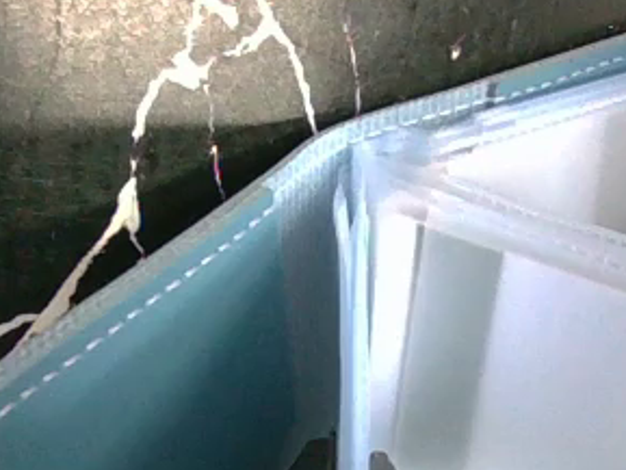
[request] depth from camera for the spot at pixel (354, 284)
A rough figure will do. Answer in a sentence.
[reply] The distance from the camera to the spot at pixel (354, 284) is 13 centimeters.
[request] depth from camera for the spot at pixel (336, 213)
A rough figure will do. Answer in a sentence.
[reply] The distance from the camera to the spot at pixel (336, 213) is 13 centimeters.
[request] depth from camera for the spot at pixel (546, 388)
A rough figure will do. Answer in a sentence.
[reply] The distance from the camera to the spot at pixel (546, 388) is 13 centimeters.
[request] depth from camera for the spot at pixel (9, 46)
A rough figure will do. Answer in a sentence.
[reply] The distance from the camera to the spot at pixel (9, 46) is 11 centimeters.
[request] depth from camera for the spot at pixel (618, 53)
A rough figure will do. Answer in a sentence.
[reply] The distance from the camera to the spot at pixel (618, 53) is 15 centimeters.
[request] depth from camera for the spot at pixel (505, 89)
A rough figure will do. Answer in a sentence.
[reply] The distance from the camera to the spot at pixel (505, 89) is 14 centimeters.
